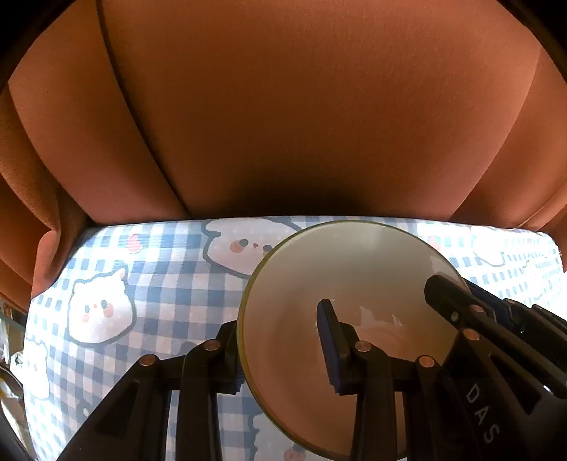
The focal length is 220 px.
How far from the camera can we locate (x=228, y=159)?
0.165 m

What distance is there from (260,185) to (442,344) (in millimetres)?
191

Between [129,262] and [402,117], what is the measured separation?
0.939 ft

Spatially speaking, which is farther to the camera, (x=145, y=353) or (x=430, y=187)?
(x=430, y=187)

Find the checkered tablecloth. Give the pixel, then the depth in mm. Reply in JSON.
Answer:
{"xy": [160, 284], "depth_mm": 176}

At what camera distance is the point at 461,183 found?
190 millimetres

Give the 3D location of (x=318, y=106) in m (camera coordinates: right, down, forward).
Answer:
(0.023, -0.099, 0.129)

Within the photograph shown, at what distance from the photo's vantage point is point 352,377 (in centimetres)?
6.4

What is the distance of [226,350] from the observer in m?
0.075

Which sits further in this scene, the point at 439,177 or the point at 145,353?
the point at 439,177

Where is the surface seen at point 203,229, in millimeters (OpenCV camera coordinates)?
(-83, -19, 211)

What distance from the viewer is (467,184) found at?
7.44 inches

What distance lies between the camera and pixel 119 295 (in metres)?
0.164

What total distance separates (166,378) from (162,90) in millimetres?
162

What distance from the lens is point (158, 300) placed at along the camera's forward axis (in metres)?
0.168

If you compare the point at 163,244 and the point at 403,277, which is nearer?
the point at 403,277

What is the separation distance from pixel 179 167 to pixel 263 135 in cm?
7.8

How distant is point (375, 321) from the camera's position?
132mm
